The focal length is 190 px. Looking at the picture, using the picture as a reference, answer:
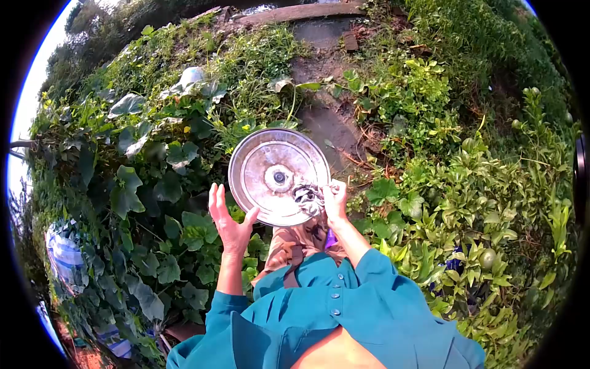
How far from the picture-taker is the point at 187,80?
3.493 feet

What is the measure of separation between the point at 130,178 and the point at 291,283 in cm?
100.1

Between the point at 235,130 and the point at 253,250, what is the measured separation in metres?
0.742

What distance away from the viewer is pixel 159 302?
28.73 inches

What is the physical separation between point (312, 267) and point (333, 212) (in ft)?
0.456

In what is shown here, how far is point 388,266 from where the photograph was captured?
1.045 ft

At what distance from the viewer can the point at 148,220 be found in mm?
1016

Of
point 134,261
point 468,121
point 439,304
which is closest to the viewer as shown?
point 439,304

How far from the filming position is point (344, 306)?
0.707 feet

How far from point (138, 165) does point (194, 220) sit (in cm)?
56.6

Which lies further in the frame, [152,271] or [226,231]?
[152,271]

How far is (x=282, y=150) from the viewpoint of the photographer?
51.3 centimetres

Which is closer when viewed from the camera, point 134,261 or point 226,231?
point 226,231

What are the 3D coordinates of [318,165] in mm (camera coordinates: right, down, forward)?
(52, -48, 526)

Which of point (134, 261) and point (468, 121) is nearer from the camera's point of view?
point (134, 261)

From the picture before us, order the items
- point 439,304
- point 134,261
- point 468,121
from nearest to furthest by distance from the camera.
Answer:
point 439,304 → point 134,261 → point 468,121

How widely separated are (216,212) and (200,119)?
3.740ft

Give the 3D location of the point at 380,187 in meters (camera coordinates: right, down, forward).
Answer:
(0.458, 0.027, 1.001)

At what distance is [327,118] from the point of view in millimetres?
1347

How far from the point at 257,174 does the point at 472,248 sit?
2.007 ft

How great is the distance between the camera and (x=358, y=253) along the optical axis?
0.377m

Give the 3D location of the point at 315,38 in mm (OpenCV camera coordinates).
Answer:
(158, -1401, 1453)

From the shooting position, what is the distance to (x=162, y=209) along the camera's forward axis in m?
1.028
